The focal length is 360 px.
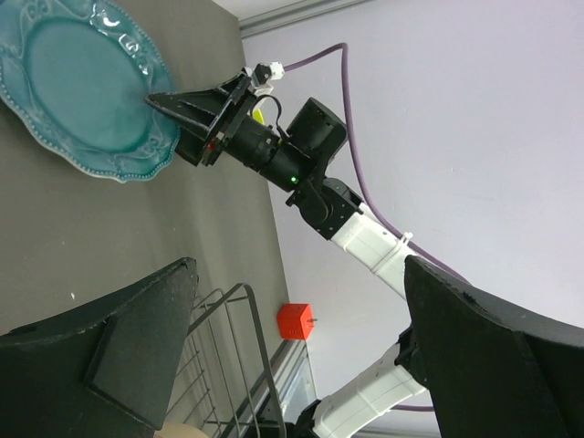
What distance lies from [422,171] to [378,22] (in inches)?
12.29

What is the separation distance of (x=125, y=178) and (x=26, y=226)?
0.10 meters

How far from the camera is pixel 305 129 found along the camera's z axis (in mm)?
425

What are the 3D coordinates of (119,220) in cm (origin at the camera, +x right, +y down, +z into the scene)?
(-20.0, 0.1, 40.2)

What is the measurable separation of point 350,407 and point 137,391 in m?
0.50

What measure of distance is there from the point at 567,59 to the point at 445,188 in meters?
0.30

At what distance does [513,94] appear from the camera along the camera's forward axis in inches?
26.34

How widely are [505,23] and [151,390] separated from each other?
804 millimetres

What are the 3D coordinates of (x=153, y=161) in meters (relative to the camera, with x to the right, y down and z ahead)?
(-0.167, -0.068, 0.416)

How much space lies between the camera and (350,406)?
0.52m

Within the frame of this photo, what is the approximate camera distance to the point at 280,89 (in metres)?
0.80

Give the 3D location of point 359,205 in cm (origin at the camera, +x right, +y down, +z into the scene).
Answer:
(8.1, -1.8, 46.1)

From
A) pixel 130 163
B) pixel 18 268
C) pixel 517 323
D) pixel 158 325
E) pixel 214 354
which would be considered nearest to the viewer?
pixel 517 323

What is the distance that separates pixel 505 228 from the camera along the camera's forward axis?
72.3 centimetres

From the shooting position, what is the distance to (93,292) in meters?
0.36

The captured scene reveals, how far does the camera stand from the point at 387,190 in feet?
2.54

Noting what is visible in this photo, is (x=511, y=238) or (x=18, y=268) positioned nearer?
(x=18, y=268)

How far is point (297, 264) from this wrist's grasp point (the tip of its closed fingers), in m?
0.73

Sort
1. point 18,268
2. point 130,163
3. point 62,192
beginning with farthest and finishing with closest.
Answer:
point 130,163
point 62,192
point 18,268

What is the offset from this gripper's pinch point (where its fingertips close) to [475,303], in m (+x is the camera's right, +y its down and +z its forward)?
(0.046, 0.003, -0.057)

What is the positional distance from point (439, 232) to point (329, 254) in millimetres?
247

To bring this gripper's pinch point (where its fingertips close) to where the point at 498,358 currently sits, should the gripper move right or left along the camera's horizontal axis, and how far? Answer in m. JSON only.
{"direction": "right", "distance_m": 0.043}

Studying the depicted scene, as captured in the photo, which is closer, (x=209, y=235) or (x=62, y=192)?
(x=62, y=192)

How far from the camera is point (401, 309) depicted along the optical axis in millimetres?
821

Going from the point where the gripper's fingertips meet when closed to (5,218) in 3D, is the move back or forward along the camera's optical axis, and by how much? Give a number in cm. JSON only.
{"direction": "forward", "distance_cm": 14.3}

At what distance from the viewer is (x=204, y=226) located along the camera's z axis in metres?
0.56

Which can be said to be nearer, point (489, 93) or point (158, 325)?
point (158, 325)
